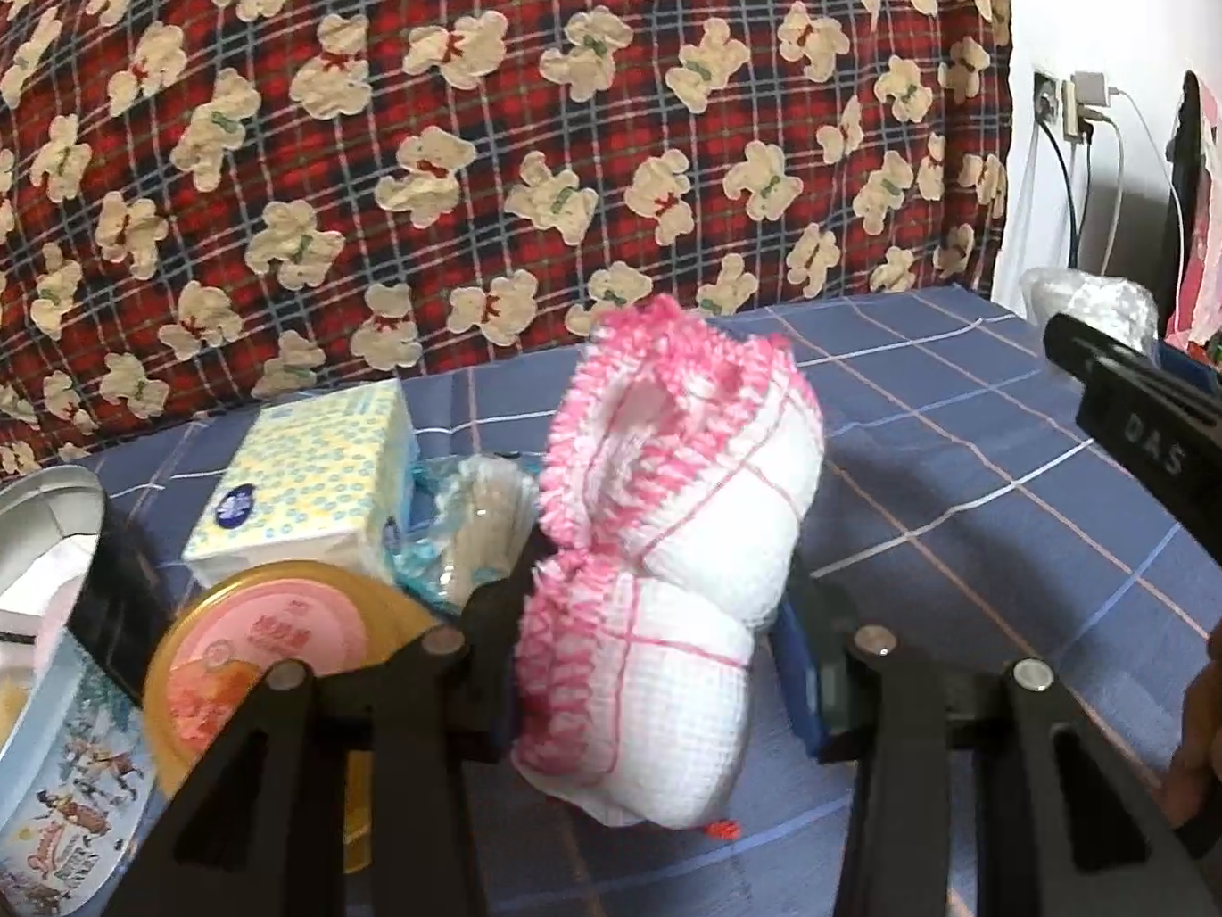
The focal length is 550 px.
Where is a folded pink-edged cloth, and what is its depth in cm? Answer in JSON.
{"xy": [665, 574], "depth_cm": 8.6}
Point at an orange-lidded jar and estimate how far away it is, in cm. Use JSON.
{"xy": [264, 650], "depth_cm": 11.9}
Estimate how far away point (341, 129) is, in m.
0.295
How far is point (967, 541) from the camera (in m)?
0.225
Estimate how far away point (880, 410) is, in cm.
34.0
